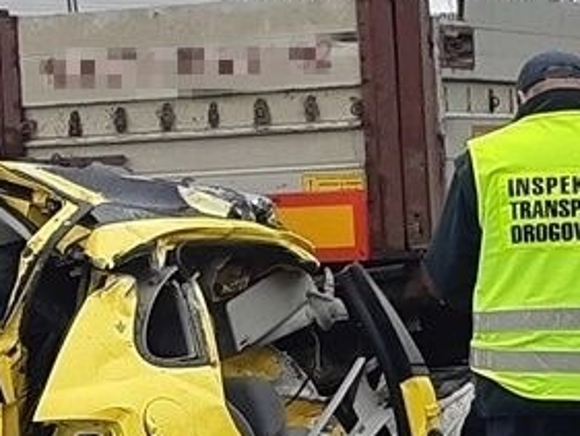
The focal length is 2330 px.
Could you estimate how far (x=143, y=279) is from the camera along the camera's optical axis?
20.0 ft

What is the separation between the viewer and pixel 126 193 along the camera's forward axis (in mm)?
6387

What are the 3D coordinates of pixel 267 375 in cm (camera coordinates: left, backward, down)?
(7, -674, 46)

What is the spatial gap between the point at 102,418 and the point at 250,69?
209cm

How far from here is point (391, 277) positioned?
25.0 feet

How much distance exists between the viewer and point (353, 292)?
6.85m

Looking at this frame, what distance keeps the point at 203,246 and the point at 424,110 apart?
131 centimetres

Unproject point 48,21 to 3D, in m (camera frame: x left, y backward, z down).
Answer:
(0.83, -7.97, -0.67)

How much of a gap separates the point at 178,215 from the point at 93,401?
2.38ft

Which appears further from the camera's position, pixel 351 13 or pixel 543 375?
pixel 351 13

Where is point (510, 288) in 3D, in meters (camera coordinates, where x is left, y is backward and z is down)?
(-0.54, -5.66, 0.17)

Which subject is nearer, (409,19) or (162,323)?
(162,323)

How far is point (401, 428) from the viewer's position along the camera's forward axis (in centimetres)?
678

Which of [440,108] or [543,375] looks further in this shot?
[440,108]

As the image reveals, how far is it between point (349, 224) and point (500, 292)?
1880 millimetres

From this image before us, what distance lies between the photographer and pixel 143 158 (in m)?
7.82

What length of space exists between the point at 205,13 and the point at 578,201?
2.35 metres

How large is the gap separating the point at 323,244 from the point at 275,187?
0.26 metres

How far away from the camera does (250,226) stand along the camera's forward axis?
6.53 m

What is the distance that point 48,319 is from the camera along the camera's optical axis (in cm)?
617

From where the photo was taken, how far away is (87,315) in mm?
5964
